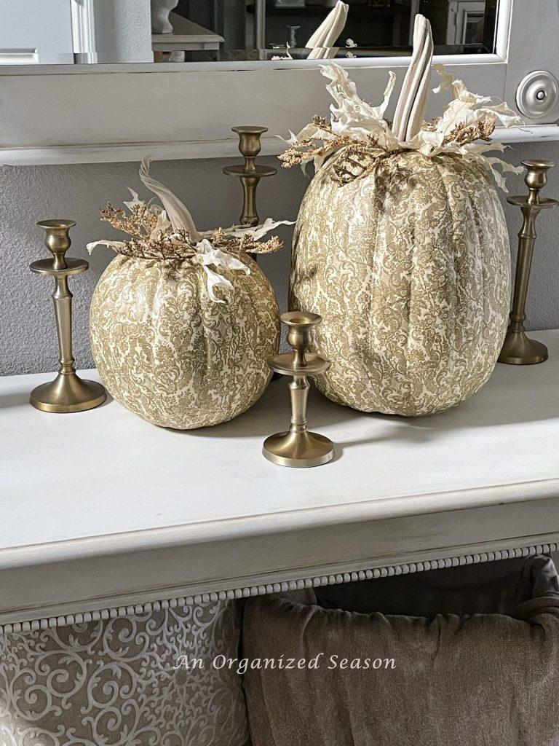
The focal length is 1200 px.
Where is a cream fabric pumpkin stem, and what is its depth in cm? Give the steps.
Position in the image: (414, 84)
Edge pixels: (404, 141), (426, 19)
Apparent span = √((426 − 404)² + (141 − 19)²) = 124 px
Actual span ≈ 13.6 cm
Distance from the camera = focal length × actual span / apparent span = 1200 × 13.6 / 124 = 131.6 cm
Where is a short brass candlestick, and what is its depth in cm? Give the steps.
Position in the image: (62, 296)
Edge pixels: (56, 220), (69, 411)
Apparent span = √((69 − 56)² + (411 − 220)²) = 191 px
Actual span ≈ 22.8 cm
Distance from the camera = focal length × actual span / apparent span = 1200 × 22.8 / 191 = 143.2 cm
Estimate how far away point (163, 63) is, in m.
1.427
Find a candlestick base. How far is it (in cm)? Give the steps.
Position in the image: (68, 395)
Edge pixels: (30, 397), (105, 393)
Apparent span = √((105 − 30)² + (397 − 393)²) = 75 px
Actual span ≈ 9.2 cm
Distance from the camera = focal length × actual span / apparent span = 1200 × 9.2 / 75 = 147.2 cm
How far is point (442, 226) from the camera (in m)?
1.288
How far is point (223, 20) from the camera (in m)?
1.427
